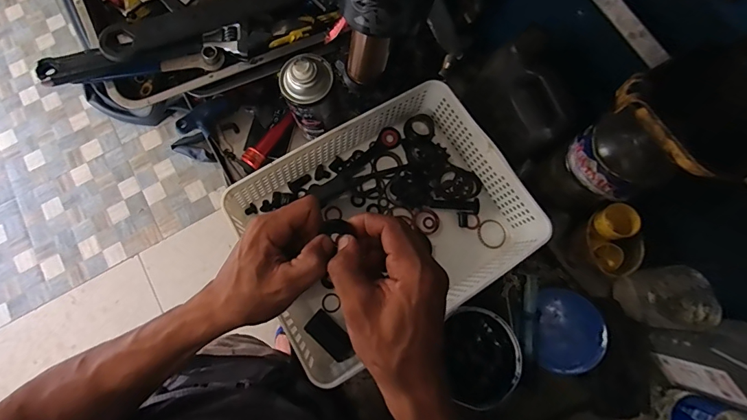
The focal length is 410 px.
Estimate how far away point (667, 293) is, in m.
0.465
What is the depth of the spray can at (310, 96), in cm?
50.3
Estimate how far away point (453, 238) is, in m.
0.475
